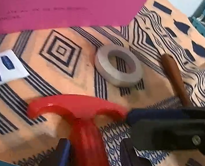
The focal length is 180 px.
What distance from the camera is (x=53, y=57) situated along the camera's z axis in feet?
0.585

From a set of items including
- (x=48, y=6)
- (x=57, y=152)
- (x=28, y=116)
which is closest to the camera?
(x=57, y=152)

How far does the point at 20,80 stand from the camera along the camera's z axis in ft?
0.483

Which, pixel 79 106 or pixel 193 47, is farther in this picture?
pixel 193 47

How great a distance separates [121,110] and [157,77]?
98mm

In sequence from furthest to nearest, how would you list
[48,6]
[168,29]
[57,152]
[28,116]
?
[168,29] > [48,6] > [28,116] > [57,152]

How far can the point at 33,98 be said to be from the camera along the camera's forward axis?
0.467 feet

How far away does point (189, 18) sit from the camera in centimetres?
86.9

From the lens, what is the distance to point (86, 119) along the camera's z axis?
13.4 centimetres

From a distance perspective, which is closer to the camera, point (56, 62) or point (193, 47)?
point (56, 62)

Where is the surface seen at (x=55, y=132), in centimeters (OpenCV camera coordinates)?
(-3.7, 3.9, 13.3)

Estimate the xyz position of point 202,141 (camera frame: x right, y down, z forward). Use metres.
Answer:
(0.057, 0.032, 0.085)

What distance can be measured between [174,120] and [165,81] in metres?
0.146

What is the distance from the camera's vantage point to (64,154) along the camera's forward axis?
0.098 meters

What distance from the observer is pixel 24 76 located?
5.84 inches

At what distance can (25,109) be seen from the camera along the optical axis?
134 millimetres

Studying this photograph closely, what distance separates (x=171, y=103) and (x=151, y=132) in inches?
5.14

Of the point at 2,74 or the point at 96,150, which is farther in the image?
the point at 2,74

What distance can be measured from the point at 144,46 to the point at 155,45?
0.030 metres

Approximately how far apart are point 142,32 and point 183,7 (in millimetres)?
662

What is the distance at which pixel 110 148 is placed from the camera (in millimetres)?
143

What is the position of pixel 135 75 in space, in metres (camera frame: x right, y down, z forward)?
(0.037, -0.008, 0.197)

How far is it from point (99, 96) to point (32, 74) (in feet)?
0.221
